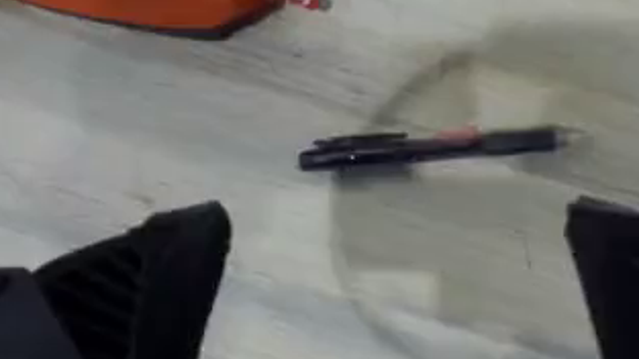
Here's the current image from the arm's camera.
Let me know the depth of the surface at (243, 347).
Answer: I'd estimate 0.407 m.
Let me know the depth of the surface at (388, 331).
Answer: I'd estimate 0.390 m.
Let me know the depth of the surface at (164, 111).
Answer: I'd estimate 0.397 m.
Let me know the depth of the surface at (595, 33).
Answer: I'd estimate 0.348 m.
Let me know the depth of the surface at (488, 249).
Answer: I'd estimate 0.374 m.
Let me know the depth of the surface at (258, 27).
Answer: I'd estimate 0.381 m.
